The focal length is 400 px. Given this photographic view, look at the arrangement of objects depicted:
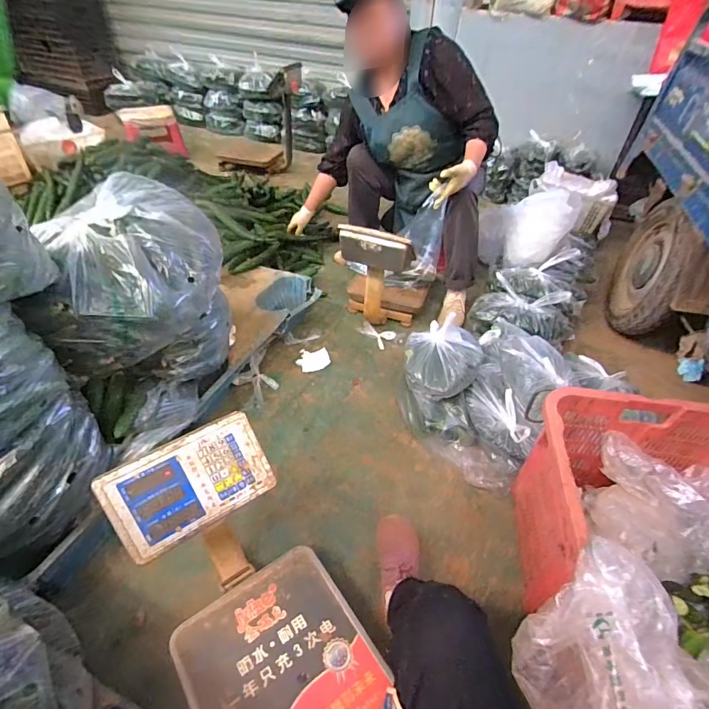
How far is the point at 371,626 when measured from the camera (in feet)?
2.600

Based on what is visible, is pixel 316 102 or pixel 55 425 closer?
pixel 55 425

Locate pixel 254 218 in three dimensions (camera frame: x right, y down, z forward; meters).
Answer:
(-0.388, -0.522, 1.620)

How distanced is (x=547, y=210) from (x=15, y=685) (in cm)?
159.7

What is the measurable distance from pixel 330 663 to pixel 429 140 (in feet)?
4.654

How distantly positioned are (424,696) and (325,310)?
1.217 metres

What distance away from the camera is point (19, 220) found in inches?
24.92

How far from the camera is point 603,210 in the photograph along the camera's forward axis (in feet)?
5.556

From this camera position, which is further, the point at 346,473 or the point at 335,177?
the point at 335,177

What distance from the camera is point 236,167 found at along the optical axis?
2421 mm

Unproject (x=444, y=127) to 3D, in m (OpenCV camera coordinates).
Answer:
(0.290, -0.719, 1.332)

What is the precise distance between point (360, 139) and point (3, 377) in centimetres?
126.3

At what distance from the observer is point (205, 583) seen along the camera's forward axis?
32.05 inches

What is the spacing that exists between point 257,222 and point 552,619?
5.083 feet

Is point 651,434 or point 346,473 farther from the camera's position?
point 346,473

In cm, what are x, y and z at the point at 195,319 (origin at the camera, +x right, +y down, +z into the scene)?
(-35.5, -7.4, 92.2)

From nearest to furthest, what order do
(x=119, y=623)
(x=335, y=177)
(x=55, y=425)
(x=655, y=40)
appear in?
1. (x=55, y=425)
2. (x=119, y=623)
3. (x=335, y=177)
4. (x=655, y=40)

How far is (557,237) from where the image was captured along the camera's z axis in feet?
4.440

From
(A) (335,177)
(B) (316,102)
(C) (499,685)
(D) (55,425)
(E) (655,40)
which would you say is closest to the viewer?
(C) (499,685)

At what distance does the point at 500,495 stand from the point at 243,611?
628mm

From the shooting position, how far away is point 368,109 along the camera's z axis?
54.65 inches

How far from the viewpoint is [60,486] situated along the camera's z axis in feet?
2.302

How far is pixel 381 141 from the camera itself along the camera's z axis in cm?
140.8
